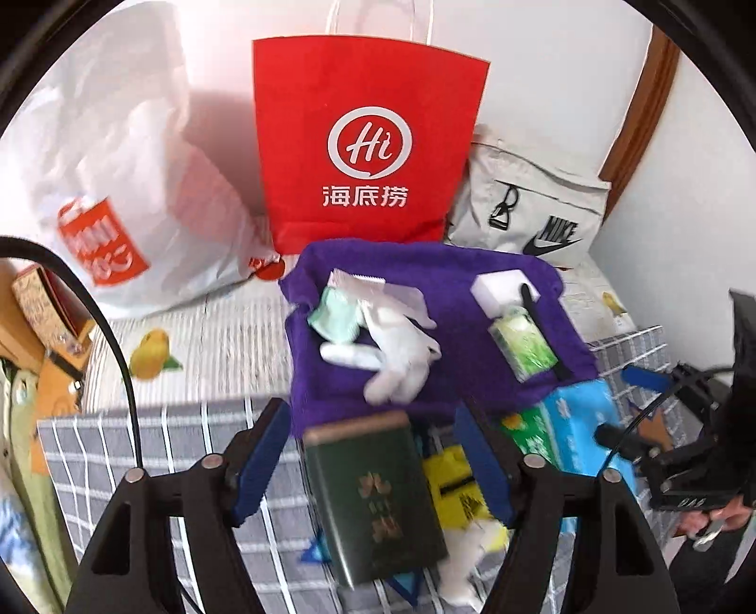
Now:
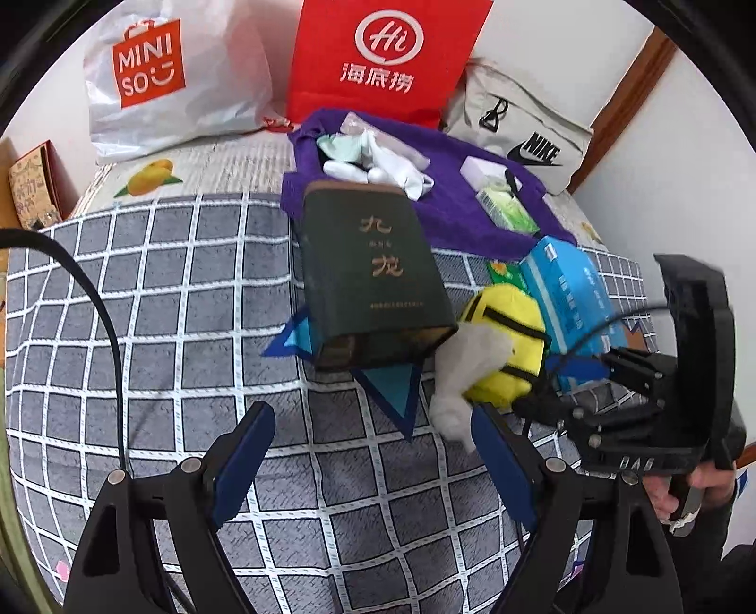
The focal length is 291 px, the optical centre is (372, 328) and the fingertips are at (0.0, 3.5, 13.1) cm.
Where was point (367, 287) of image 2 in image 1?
[369, 551]
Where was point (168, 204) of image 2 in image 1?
[177, 419]
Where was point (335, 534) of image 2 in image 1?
out of view
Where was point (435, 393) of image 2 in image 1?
[442, 585]
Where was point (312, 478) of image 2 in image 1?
out of view
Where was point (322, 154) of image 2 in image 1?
[317, 335]
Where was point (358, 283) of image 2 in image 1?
[361, 548]
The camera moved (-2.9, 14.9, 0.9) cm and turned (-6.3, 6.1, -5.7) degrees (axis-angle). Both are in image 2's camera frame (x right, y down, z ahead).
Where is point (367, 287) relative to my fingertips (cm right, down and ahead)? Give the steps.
Match in image 1: (369, 551)
Lens distortion: too large to triangulate
Estimated depth ~ 15.3 cm
Right of the camera = (x - centre x) * depth / focal length = (367 - 372) * 15.3 / 291 = -0.3 cm
Down from the camera = (y - centre y) * depth / focal length = (287 - 328) * 15.3 / 291 = -2.2 cm
From the fingertips = (right, down, depth) - fingertips = (-0.3, -2.2, 15.3) - (0.0, 3.5, 13.1) = (-0.3, -5.7, 2.2) cm
Would closing now pinch that exact spot? no
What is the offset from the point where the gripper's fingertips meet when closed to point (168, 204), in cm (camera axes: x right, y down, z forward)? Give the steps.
Match in image 1: (177, 419)
Lens distortion: too large to triangulate
Estimated depth ~ 18.9 cm
Right of the camera ~ -17.7 cm
Down from the camera ~ -10.7 cm
From the fingertips = (right, down, depth) - fingertips = (-17.7, -10.7, 18.9) - (0.0, 3.5, 13.1) = (-17.7, -14.2, 5.8) cm
Would closing now pinch that exact spot? no
